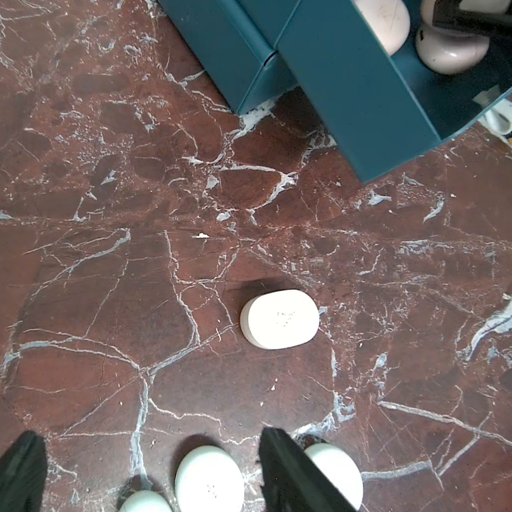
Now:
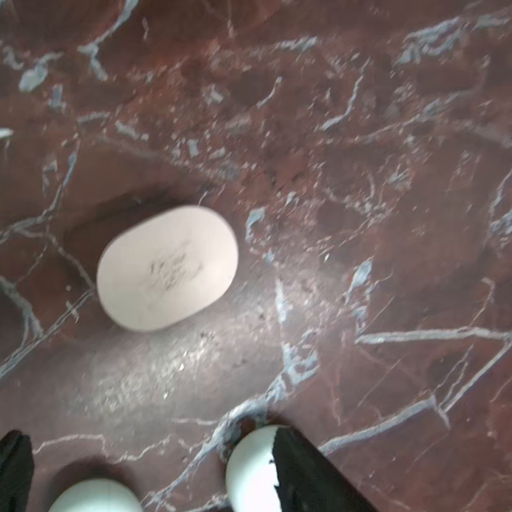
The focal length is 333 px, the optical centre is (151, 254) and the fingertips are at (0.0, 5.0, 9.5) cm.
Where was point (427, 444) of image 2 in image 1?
[429, 498]
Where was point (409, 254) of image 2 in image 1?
[409, 356]
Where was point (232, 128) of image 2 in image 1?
[313, 262]
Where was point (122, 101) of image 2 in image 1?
[262, 236]
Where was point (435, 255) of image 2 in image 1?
[424, 362]
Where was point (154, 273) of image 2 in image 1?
[278, 317]
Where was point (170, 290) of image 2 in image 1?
[284, 328]
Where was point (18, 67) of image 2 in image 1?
[217, 210]
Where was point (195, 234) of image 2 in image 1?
[300, 304]
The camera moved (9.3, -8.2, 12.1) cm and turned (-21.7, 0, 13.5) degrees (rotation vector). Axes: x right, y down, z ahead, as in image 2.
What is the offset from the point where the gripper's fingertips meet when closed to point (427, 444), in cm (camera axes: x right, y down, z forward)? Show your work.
In image 1: (429, 498)
Lens distortion: small
Corrected for the turn = (429, 498) rotated by (21.7, 0, -13.5) degrees = (419, 284)
Disparity in y = 284 − 444 = -160 px
Pixels from centre = 284 − 254 = 30 px
Depth = (focal length × move down − pixels from centre × move ahead) / disparity = (333 × (-8.2) − 30 × 12.1) / (-160) = (-2730.6 − 363) / (-160) = -3093.6 / (-160) = 19.3 cm
Right of the camera ≈ 16.1 cm
Down from the camera ≈ 10.3 cm
Offset = (right, down, depth) − fingertips = (16.1, 10.3, 19.3) − (0.0, 5.0, 9.5) = (16.1, 5.3, 9.8) cm
If I closed now, would that point be between the fingertips? no
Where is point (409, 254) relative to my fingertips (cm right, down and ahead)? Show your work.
In image 1: (409, 356)
Lens distortion: small, but non-square pixels can throw off triangulation
Estimated depth ≈ 17.0 cm
Right of the camera = (x − centre x) × depth / focal length = (409 − 151) × 17.0 / 333 = 13.2 cm
Down from the camera = (y − centre y) × depth / focal length = (254 − 254) × 17.0 / 333 = 0.0 cm
Offset = (right, down, depth) − fingertips = (13.2, 0.0, 17.0) − (0.0, 5.0, 9.5) = (13.2, -5.0, 7.5) cm
If I closed now, would that point be between the fingertips? no
